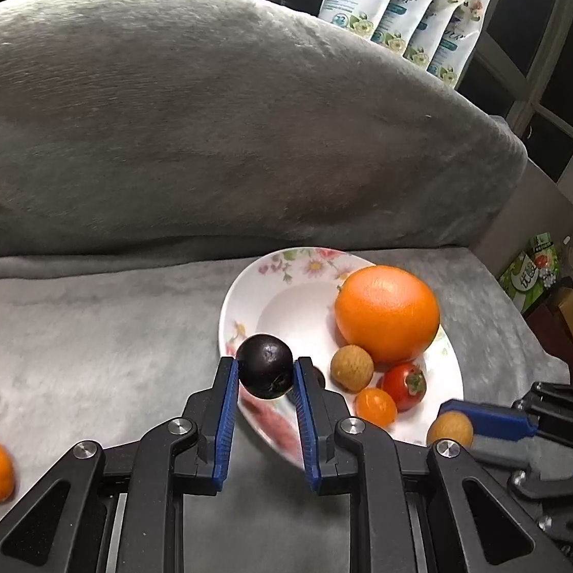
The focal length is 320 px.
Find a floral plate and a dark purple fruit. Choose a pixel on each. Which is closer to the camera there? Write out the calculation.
Floral plate: pixel (272, 283), depth: about 21.9 cm
Dark purple fruit: pixel (266, 365), depth: about 11.6 cm
Depths: 11.6 < 21.9
Answer: dark purple fruit
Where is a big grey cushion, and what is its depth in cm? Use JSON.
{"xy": [150, 140], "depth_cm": 15.3}
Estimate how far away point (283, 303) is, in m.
0.22
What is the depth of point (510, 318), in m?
0.32
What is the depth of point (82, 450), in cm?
6.4
